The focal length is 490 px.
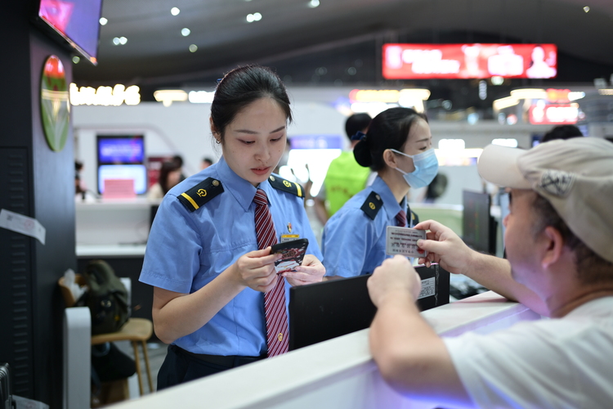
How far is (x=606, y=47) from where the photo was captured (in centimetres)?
972

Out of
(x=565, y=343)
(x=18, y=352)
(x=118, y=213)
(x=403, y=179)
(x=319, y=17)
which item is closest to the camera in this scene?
(x=565, y=343)

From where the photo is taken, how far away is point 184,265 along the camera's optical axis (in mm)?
1252

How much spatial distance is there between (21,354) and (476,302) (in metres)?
2.31

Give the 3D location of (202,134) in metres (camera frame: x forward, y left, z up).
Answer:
(11.07, 2.37, 1.59)

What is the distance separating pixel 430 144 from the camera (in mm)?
2057

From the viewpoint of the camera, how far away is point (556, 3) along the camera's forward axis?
8.31 m

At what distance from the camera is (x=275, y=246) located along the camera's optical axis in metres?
1.11

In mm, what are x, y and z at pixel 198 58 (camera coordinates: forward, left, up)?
(10938, 2431, 3275)

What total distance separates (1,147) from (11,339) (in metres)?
0.97

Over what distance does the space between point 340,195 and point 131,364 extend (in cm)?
195

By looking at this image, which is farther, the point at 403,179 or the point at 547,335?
the point at 403,179

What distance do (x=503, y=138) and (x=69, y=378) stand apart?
9.66 m

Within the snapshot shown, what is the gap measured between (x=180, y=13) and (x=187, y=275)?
7.52 m

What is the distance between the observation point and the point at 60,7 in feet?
8.45

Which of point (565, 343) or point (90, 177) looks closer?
point (565, 343)

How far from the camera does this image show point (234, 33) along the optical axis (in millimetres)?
9523

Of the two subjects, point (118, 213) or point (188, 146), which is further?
point (188, 146)

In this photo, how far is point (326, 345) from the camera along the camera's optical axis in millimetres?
900

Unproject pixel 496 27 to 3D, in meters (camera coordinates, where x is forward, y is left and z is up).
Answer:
(10.44, -4.07, 3.79)

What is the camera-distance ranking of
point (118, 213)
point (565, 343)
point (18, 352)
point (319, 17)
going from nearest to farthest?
1. point (565, 343)
2. point (18, 352)
3. point (118, 213)
4. point (319, 17)

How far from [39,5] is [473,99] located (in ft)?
35.1

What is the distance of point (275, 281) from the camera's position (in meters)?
1.22
